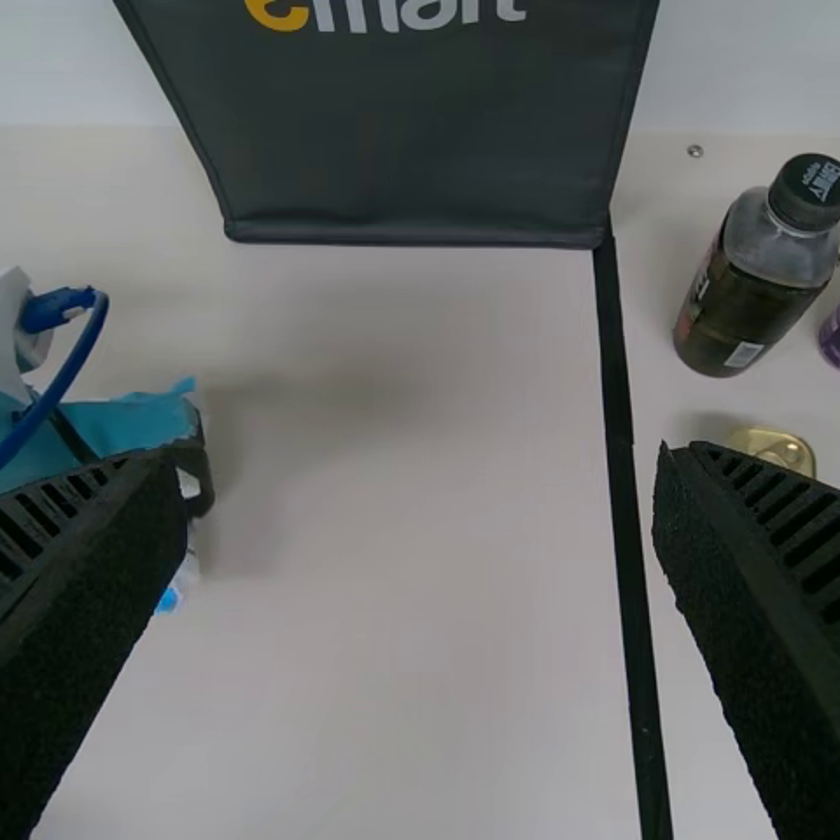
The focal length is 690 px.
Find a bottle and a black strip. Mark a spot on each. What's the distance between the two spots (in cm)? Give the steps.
Bottle: at (769, 263), depth ≈ 38.7 cm
Black strip: at (651, 779), depth ≈ 38.9 cm
Gap across the image ≈ 30.1 cm
Depth gap = 38.9 - 38.7 = 0.2 cm
Distance = sqrt(gap across the image^2 + depth gap^2) = sqrt(30.1^2 + 0.2^2) = 30.1 cm
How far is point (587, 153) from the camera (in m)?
0.468
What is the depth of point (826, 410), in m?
0.489
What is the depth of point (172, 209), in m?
0.558
